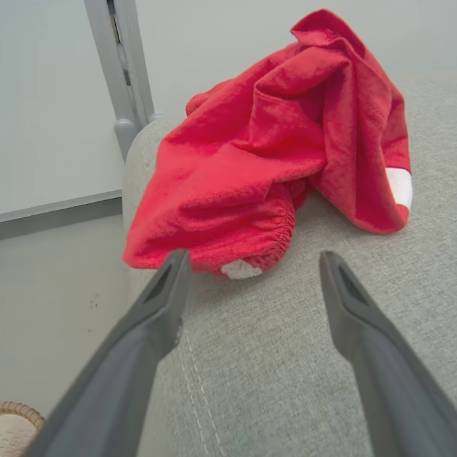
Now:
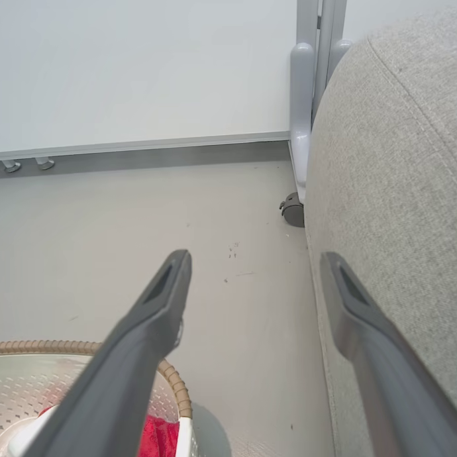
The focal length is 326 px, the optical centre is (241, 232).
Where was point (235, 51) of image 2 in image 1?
[64, 131]
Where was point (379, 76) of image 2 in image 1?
[139, 168]
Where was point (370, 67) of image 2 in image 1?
[136, 160]
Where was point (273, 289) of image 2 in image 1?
hidden
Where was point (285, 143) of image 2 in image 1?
hidden
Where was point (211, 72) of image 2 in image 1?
[46, 150]
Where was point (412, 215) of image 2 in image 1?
hidden
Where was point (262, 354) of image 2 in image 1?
hidden
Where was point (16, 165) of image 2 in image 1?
out of view
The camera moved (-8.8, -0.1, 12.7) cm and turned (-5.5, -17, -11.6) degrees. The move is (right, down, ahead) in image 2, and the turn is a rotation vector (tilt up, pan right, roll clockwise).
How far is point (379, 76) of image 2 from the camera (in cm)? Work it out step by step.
Same point in image 1: (139, 168)
Lens distortion: small
With the camera's turn undone = (139, 168) rotated by (5.5, 17, 11.6) degrees = (255, 129)
Shift in x = 255 − 379 = -124 px
Pixels from centre = 255 − 241 = 14 px
Depth = (focal length × move right − pixels from centre × move ahead) / shift = (326 × (-8.8) − 14 × 12.7) / (-124) = (-2868.8 − 177.8) / (-124) = -3046.6 / (-124) = 24.6 cm
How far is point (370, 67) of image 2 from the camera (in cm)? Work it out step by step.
Same point in image 1: (136, 160)
Lens distortion: small
With the camera's turn undone = (136, 160) rotated by (5.5, 17, 11.6) degrees = (253, 120)
Shift in x = 253 − 370 = -117 px
Pixels from centre = 253 − 241 = 12 px
Depth = (focal length × move right − pixels from centre × move ahead) / shift = (326 × (-8.8) − 12 × 12.7) / (-117) = (-2868.8 − 152.4) / (-117) = -3021.2 / (-117) = 25.8 cm
